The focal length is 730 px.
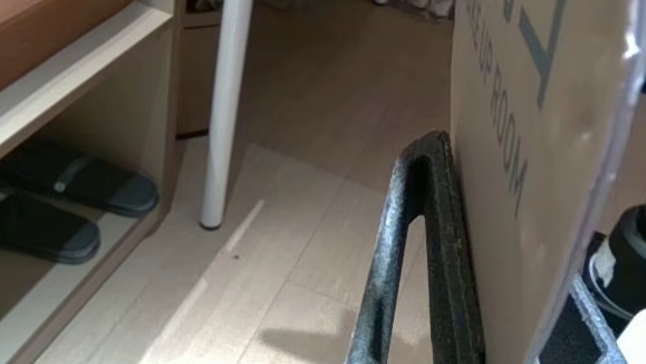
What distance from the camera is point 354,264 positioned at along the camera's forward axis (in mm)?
1326

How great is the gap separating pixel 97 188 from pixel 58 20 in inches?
14.43

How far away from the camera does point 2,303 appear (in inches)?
41.58

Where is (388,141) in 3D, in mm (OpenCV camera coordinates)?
(151, -90, 1619)

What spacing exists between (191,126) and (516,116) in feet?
4.691

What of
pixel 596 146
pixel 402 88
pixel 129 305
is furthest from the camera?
pixel 402 88

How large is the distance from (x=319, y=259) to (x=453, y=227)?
48.00 inches

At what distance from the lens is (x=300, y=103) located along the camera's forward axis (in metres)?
1.656

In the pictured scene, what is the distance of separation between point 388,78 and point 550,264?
1.769 metres

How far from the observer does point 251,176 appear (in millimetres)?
1440

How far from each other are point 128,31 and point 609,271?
695 millimetres

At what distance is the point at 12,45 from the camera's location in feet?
2.735

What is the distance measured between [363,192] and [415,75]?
507 millimetres

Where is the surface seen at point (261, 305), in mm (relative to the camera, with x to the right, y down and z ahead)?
(-98, 206, 1216)

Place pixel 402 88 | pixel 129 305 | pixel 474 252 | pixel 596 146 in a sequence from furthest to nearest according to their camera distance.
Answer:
pixel 402 88 → pixel 129 305 → pixel 474 252 → pixel 596 146

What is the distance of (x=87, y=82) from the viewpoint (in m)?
0.905

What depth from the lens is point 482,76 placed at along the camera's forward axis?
0.103 m

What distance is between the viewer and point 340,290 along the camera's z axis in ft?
4.174

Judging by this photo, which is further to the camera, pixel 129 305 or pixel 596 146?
pixel 129 305

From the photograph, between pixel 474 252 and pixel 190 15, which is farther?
pixel 190 15

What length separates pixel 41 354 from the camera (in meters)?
1.076

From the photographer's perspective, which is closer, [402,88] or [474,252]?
[474,252]

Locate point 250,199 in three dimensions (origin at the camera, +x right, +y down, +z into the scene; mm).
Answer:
(-134, 34, 1398)
